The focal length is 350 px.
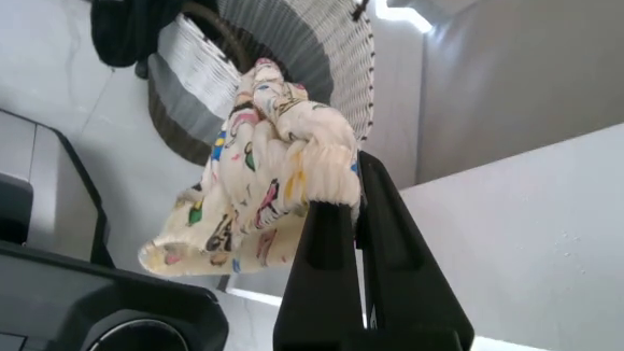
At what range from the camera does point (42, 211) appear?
0.533 meters

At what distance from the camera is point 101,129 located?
822 millimetres

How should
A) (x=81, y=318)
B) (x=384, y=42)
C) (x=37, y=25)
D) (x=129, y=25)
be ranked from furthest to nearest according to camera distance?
(x=384, y=42)
(x=37, y=25)
(x=129, y=25)
(x=81, y=318)

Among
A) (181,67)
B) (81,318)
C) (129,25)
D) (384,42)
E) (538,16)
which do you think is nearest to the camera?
(81,318)

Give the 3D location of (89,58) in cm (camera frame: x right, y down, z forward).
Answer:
(-53.7, -28.2, 84.0)

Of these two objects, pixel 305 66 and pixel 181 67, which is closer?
pixel 181 67

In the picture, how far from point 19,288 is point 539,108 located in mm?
1135

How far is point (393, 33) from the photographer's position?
4.377ft

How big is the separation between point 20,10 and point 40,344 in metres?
0.838

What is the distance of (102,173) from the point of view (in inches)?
31.71

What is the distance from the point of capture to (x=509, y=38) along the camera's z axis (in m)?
1.108

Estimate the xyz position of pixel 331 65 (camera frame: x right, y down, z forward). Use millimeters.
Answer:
(42, -242, 762)

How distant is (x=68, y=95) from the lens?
804mm

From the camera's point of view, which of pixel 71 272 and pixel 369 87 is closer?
pixel 71 272

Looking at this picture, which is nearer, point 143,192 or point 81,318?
point 81,318

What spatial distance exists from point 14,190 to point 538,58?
4.159 feet

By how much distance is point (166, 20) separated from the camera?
0.448m

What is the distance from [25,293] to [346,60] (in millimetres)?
620

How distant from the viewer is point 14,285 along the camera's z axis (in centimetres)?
30.0

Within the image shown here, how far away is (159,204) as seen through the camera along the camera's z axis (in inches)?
33.21

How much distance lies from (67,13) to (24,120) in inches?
17.07

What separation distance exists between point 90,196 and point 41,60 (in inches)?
17.30

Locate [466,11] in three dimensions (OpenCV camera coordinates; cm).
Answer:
(58.4, -62.3, 129.4)
